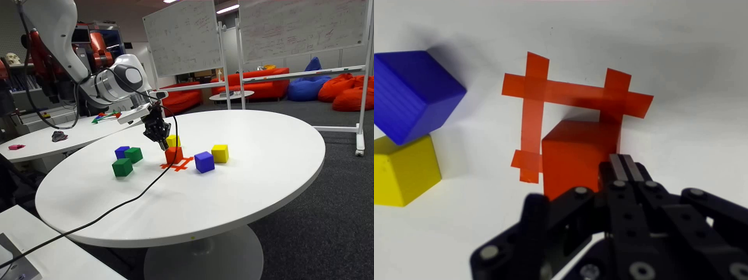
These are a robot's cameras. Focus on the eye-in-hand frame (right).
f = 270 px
<question>Please compare the red block at [570, 163] and the spot at pixel [714, 222] and say which is nearer to the camera.</question>
<answer>Between the red block at [570, 163] and the spot at pixel [714, 222], the one more in the foreground is the spot at pixel [714, 222].</answer>
<question>Depth of the spot at pixel [664, 179] from the viewer in m?</question>
<answer>The image puts the spot at pixel [664, 179] at a depth of 0.215m.</answer>
<question>The spot at pixel [486, 123] to the red block at [570, 163], how far in m?</question>
<answer>The 3D distance between the spot at pixel [486, 123] and the red block at [570, 163] comes to 0.102m.</answer>
<question>Depth reading at the spot at pixel [486, 123] in m?</question>
<answer>Measured from the camera, the spot at pixel [486, 123] is 0.239m away.</answer>
<question>How do the spot at pixel [725, 101] and the spot at pixel [729, 261] compare, which is closer to the camera?</question>
<answer>From the camera's viewpoint, the closer of the spot at pixel [725, 101] and the spot at pixel [729, 261] is the spot at pixel [729, 261].</answer>
